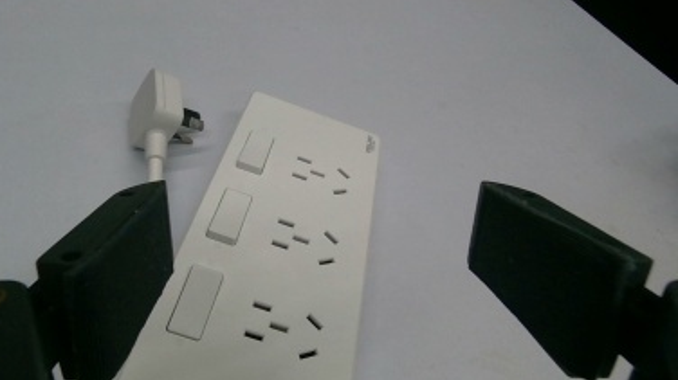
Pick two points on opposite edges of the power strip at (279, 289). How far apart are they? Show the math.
Physical span: about 8.3 cm
Endpoints: (180, 252), (357, 319)
Apparent span = sqrt((357 - 180)^2 + (319 - 252)^2) = 189 px
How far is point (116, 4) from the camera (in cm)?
29.3
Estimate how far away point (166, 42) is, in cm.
28.4
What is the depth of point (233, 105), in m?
0.265
